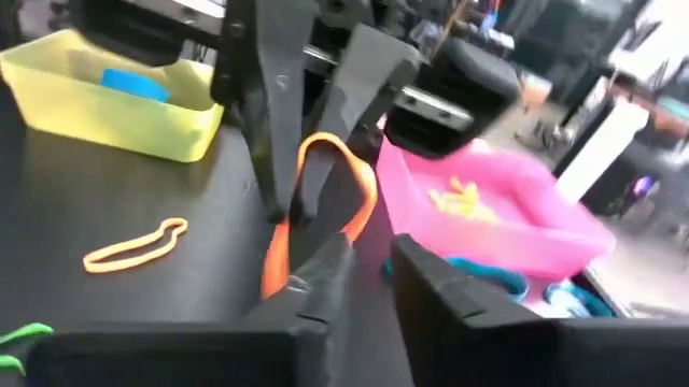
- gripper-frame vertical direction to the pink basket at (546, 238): down
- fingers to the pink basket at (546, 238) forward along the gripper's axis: 23.3 centimetres
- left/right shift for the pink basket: right: 20.5 centimetres
